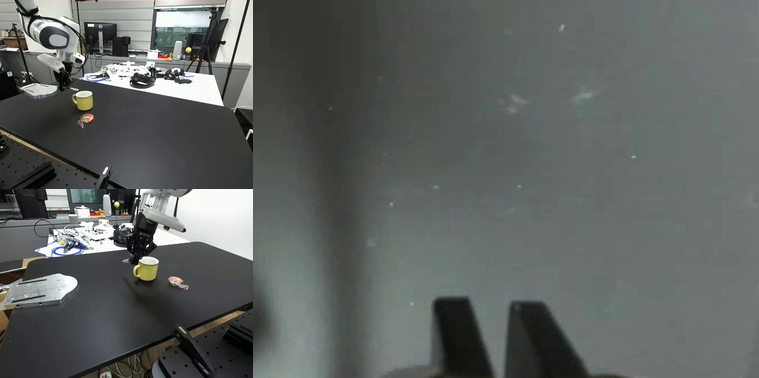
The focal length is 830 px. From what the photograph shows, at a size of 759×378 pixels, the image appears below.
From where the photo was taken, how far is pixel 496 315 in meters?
0.303

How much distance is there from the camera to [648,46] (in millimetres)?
315

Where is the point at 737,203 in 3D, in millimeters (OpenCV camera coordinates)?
(88, 7, 347)

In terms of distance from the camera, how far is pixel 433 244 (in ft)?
0.939

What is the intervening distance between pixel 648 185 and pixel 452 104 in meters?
0.087

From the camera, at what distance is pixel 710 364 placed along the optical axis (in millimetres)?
357

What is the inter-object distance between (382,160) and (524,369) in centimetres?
13.0

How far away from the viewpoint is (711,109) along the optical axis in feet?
1.093

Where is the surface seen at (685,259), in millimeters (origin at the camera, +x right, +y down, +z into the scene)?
(68, 28, 340)

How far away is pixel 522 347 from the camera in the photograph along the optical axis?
16.0 centimetres

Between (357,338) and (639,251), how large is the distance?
0.115 m

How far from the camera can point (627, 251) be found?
32.6 centimetres

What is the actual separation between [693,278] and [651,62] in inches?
3.44

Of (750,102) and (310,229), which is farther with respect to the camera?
(750,102)

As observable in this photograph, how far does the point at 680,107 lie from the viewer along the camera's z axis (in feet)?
1.070

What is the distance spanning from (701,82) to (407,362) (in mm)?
149

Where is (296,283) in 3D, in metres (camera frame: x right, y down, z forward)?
(-0.068, 0.031, 0.264)

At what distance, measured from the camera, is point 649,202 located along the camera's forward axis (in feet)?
1.073

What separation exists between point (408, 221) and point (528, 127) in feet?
0.176
